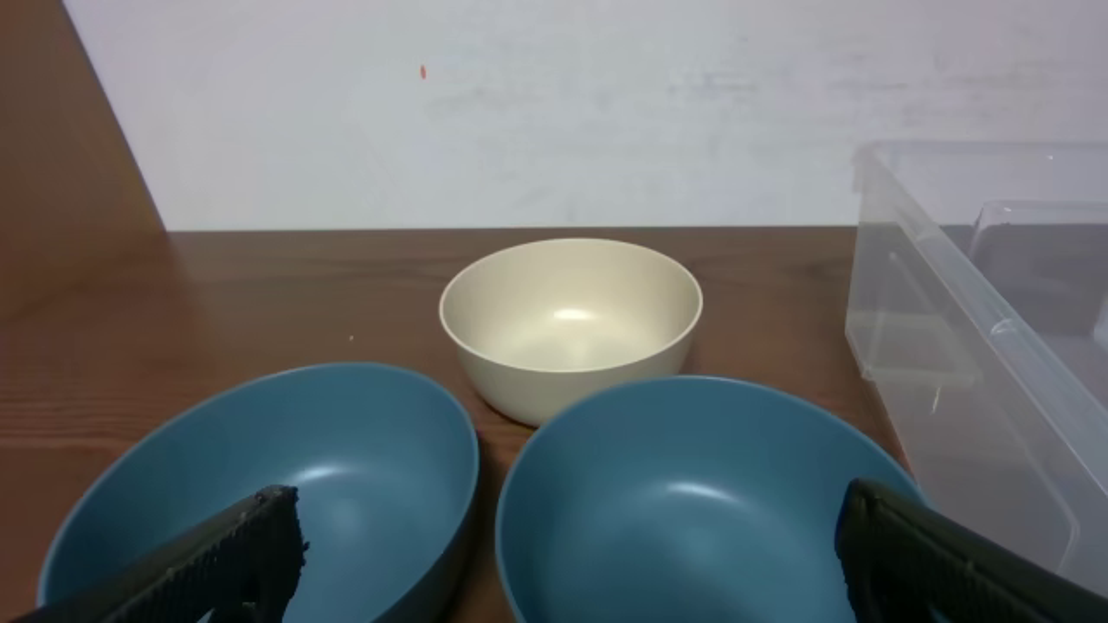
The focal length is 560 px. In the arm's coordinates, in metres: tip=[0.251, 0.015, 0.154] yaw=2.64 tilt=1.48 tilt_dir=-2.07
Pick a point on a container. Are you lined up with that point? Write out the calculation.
Container: pixel (979, 277)
Going straight down, the gripper lands: below the picture
Offset right in the picture: about 0.166 m
Offset up in the picture: about 0.131 m
Picture right, in the arm's axes = (cos(yaw), sin(yaw)) = (cos(2.64), sin(2.64)) = (-0.877, 0.481)
Picture up, in the arm's axes = (-sin(yaw), cos(yaw)) = (-0.481, -0.877)
Move = offset right * picture right + offset up * picture up = 0.166 * (-0.877, 0.481) + 0.131 * (-0.481, -0.877) = (-0.209, -0.035) m
Target = tip + move = (0.251, 0.015) + (-0.209, -0.035) = (0.042, -0.020) m
Length of the move = sqrt((-0.209)^2 + (-0.035)^2) = 0.212 m
Lined up (within 0.02 m)? 0.212 >= 0.02, so no
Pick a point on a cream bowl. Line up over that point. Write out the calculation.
Cream bowl: pixel (566, 312)
Going straight down, the gripper lands: below the picture
Offset right in the picture: about 0.003 m
Offset up in the picture: about 0.322 m
Picture right, in the arm's axes = (cos(yaw), sin(yaw)) = (cos(2.64), sin(2.64)) = (-0.877, 0.481)
Picture up, in the arm's axes = (-sin(yaw), cos(yaw)) = (-0.481, -0.877)
Move = offset right * picture right + offset up * picture up = 0.003 * (-0.877, 0.481) + 0.322 * (-0.481, -0.877) = (-0.158, -0.281) m
Target = tip + move = (0.251, 0.015) + (-0.158, -0.281) = (0.093, -0.266) m
Length of the move = sqrt((-0.158)^2 + (-0.281)^2) = 0.322 m
Already lined up (within 0.02 m)? 0.322 >= 0.02, so no
